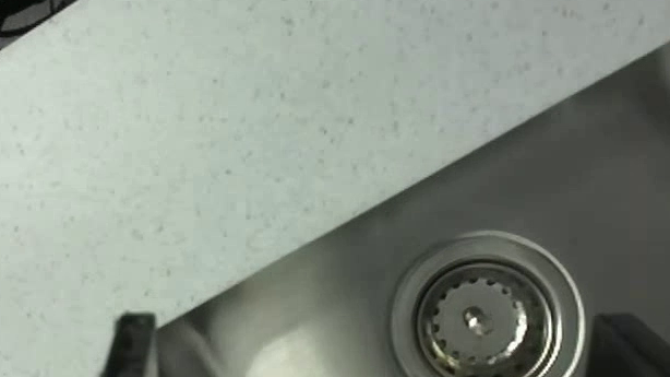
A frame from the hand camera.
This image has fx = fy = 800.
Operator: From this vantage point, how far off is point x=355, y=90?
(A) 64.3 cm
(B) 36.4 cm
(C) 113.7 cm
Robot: B
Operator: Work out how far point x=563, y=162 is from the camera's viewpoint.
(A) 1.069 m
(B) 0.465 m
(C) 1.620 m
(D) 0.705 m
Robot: B
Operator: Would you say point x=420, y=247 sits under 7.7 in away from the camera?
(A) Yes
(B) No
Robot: B
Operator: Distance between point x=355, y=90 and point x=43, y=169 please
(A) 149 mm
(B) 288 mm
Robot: A
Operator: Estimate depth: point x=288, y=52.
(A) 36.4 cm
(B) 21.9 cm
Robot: A
